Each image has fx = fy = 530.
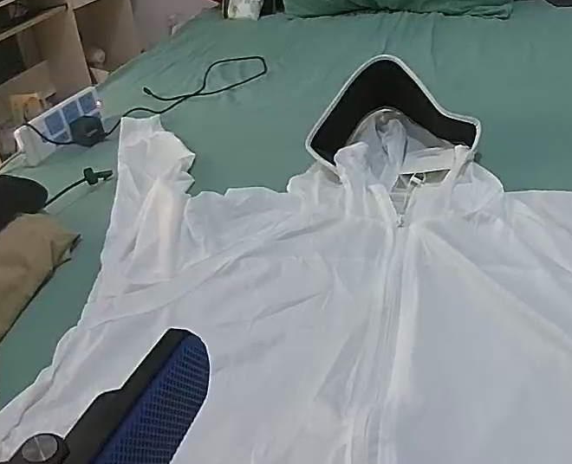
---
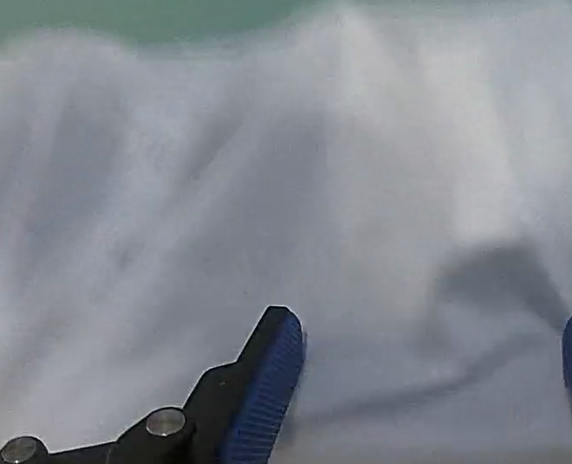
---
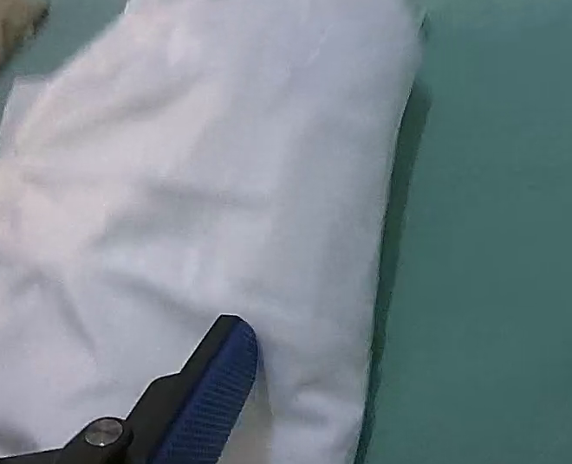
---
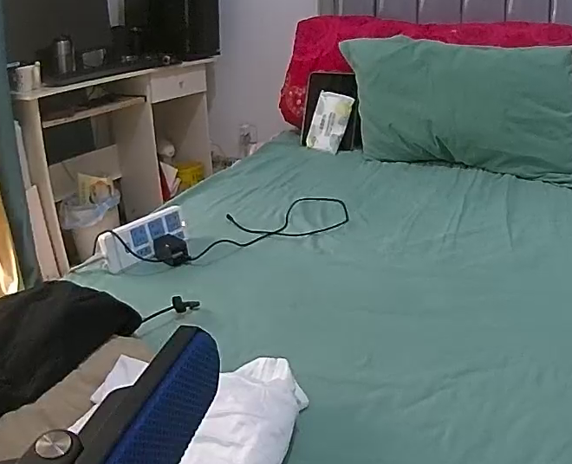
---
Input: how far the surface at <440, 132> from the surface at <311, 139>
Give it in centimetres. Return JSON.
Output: {"answer_cm": 43.5}
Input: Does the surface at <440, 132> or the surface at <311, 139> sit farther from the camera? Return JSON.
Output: {"answer": "surface at <311, 139>"}
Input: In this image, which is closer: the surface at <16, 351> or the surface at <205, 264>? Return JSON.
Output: {"answer": "surface at <16, 351>"}
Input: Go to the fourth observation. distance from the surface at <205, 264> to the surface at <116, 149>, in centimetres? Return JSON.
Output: {"answer_cm": 136.6}
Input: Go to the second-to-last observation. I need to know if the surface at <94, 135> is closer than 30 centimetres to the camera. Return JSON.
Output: {"answer": true}
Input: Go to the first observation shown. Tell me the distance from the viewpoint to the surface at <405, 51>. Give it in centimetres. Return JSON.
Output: {"answer_cm": 97.7}
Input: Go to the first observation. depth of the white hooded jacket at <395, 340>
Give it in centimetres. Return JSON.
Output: {"answer_cm": 41.2}
